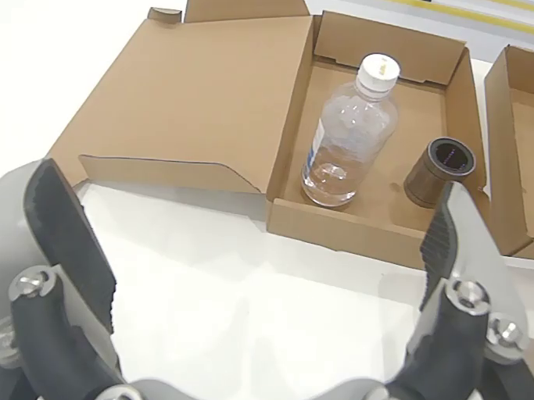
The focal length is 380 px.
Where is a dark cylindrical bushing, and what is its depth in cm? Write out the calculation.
Position in the image: (447, 161)
Edges: (410, 198), (464, 144)
Apparent size = sqrt((464 - 410)^2 + (198 - 144)^2) = 76 px
Actual size: about 8.3 cm
Distance = focal length * actual size / apparent size = 380 * 8.3 / 76 = 41.5 cm
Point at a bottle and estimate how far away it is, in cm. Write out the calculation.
Position in the image: (357, 121)
Edges: (322, 111), (382, 147)
Apparent size = sqrt((382 - 322)^2 + (147 - 111)^2) = 70 px
Actual size: about 6.1 cm
Distance = focal length * actual size / apparent size = 380 * 6.1 / 70 = 33.1 cm
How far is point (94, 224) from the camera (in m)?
0.395
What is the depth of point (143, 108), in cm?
46.4
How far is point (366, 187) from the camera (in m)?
0.442
